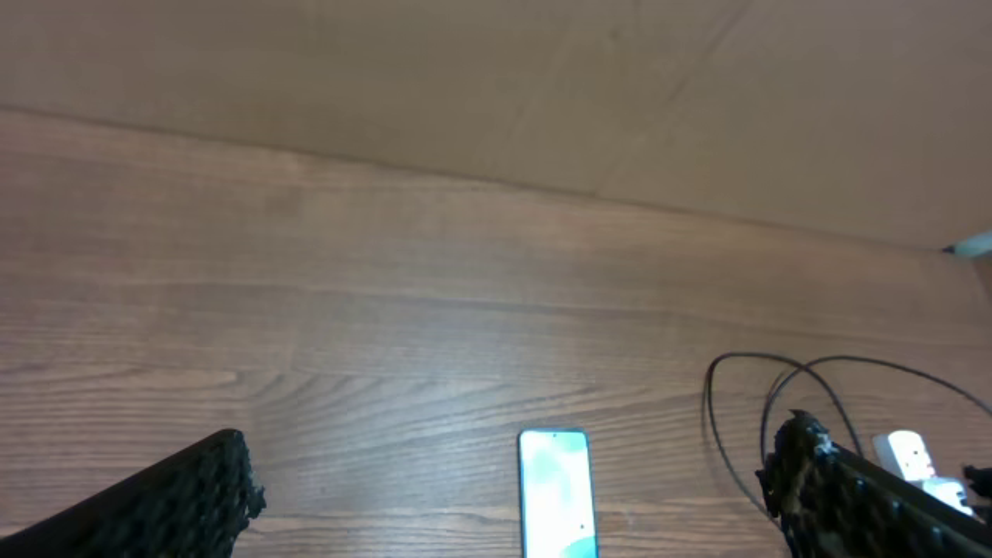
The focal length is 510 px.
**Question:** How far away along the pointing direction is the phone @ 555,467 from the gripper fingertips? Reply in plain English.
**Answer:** The approach depth from the fingertips to the phone @ 555,467 is about 0.31 m.

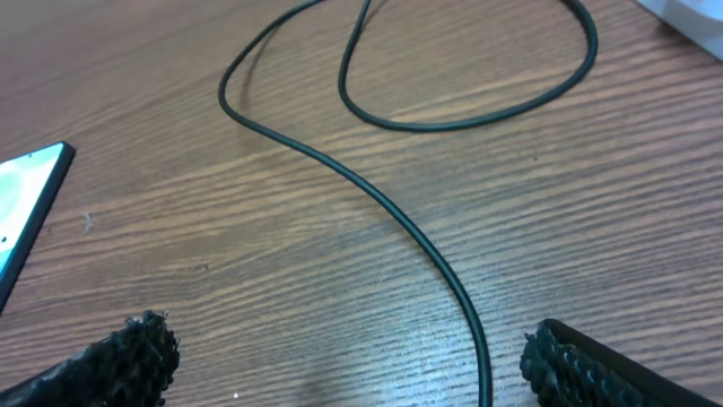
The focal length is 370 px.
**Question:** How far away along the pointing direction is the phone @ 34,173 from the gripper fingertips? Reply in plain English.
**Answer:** The approach depth from the fingertips to the phone @ 34,173 is about 0.20 m.

